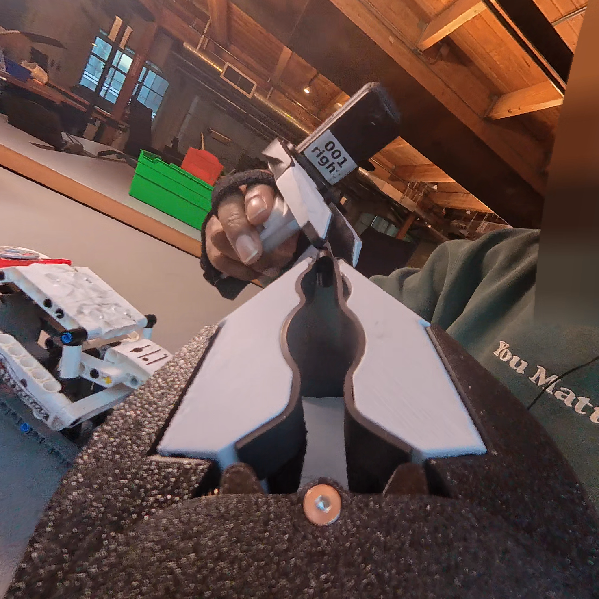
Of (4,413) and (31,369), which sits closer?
(31,369)

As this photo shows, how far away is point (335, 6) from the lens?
3397 mm

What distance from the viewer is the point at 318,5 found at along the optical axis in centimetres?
345.4

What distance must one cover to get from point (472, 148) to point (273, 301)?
5026mm

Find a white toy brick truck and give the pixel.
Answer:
(59, 334)

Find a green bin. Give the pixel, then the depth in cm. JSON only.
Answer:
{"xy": [169, 187], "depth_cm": 77.1}

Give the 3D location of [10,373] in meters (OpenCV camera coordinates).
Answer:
(-0.131, 0.034, 0.166)

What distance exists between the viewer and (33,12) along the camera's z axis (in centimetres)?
366.5

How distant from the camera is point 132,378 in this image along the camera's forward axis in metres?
0.178

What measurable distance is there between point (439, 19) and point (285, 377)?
14.726 ft

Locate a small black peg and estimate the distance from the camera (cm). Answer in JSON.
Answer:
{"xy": [324, 274], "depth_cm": 14.2}

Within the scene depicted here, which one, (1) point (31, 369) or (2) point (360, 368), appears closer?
(2) point (360, 368)

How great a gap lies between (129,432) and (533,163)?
5.554m

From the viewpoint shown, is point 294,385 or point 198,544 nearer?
point 198,544

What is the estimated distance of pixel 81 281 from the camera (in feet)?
0.662

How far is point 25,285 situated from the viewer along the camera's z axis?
0.179 m

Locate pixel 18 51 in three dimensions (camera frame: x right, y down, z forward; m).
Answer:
(-2.383, -2.140, 3.085)

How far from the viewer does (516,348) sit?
283mm

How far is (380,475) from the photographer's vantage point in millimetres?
73

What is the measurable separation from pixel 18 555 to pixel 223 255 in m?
0.190
